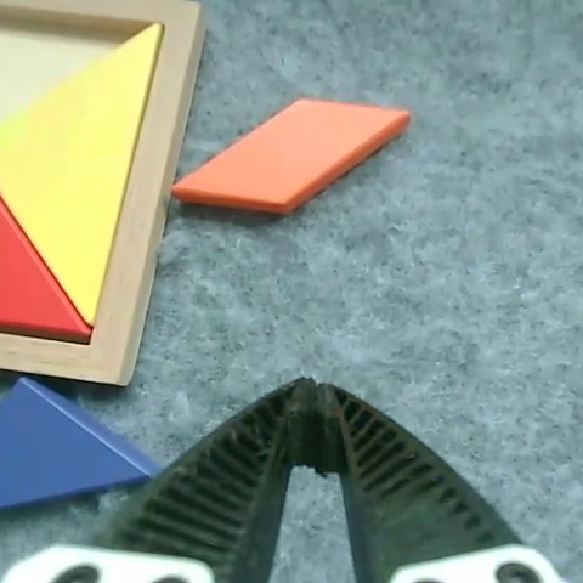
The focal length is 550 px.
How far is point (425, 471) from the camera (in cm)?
9.2
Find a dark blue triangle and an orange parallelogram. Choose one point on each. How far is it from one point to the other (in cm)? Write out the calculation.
Dark blue triangle: at (35, 453), depth ≈ 14.5 cm
Orange parallelogram: at (292, 151), depth ≈ 16.3 cm
Offset across the image ≈ 10.7 cm
Depth offset = 16.3 - 14.5 = 1.8 cm
Straight-line distance = √(offset across the image² + depth offset²) = √(10.7² + 1.8²) = 10.9 cm
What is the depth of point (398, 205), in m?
0.17
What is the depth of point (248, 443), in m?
0.10
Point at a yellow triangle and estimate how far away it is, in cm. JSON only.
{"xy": [66, 146], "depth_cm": 16.3}
